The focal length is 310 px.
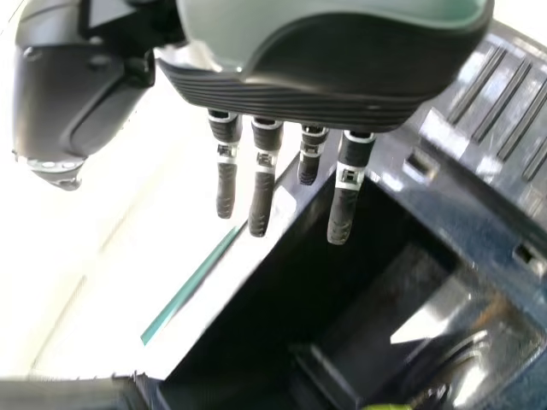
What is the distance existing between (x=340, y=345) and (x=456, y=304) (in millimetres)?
202

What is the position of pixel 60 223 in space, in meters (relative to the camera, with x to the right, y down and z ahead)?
(-0.617, 0.107, 0.714)

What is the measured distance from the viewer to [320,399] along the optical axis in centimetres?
43.6

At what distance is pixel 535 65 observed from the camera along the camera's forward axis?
136 mm

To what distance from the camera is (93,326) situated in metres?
0.764

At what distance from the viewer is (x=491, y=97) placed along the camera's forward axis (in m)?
0.150

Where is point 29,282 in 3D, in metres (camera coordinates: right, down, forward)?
(-0.767, 0.294, 0.704)

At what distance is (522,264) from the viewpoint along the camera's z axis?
15.0 centimetres

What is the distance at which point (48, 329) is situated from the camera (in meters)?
0.817

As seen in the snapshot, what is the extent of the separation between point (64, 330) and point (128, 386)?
86.6cm

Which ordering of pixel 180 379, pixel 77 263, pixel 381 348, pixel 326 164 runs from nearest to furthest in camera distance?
pixel 326 164, pixel 180 379, pixel 381 348, pixel 77 263

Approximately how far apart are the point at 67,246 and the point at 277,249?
32.44 inches

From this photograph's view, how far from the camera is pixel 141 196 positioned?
0.860 metres

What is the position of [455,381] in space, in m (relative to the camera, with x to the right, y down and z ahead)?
(0.178, 0.208, 0.257)

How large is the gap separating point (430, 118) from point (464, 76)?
0.112ft

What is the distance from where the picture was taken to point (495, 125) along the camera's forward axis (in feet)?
0.485

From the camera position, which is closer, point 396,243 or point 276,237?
point 276,237

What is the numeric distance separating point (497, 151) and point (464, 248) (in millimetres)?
64

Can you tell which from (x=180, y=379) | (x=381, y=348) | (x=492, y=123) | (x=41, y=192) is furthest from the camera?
(x=41, y=192)

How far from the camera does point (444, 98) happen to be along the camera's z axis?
166 millimetres

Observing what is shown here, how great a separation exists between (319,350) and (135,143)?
66.6 cm

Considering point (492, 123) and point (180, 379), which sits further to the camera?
point (180, 379)

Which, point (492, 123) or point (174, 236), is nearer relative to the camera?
point (492, 123)
